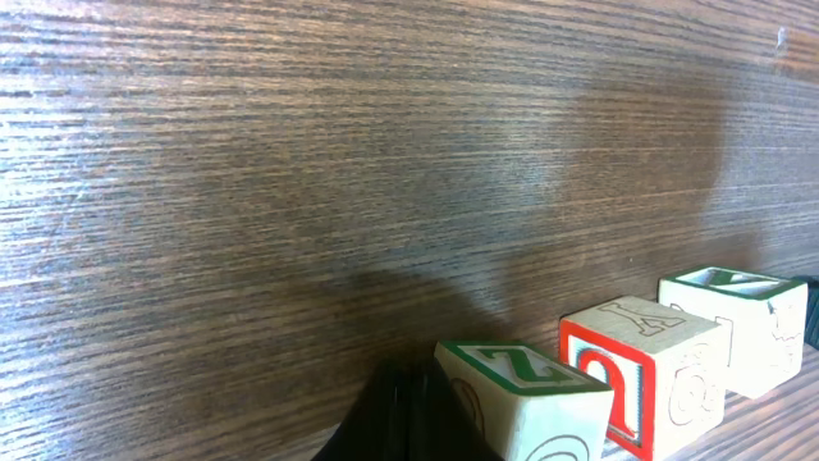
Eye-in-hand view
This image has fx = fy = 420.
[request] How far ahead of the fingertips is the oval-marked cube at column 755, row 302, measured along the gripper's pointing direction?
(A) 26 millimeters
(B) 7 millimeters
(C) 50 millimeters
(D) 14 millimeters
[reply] (A)
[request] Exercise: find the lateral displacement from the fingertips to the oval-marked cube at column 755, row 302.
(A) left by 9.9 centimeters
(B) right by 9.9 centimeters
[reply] (B)
